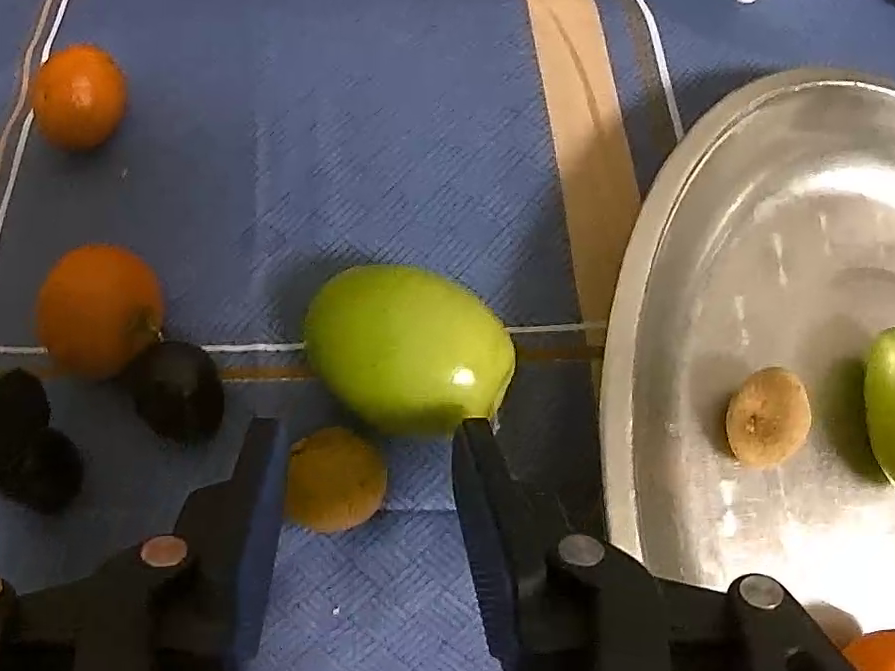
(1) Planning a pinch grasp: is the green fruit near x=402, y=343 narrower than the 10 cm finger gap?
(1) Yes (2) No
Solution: (1)
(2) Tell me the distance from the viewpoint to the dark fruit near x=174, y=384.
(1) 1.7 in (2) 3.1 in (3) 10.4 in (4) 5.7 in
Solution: (4)
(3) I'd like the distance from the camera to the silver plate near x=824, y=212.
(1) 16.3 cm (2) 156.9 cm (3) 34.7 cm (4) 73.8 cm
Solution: (1)
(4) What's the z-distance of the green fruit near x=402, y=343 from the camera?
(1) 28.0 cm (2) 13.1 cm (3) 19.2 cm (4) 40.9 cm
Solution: (2)
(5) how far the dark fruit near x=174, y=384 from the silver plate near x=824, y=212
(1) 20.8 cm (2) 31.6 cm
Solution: (1)
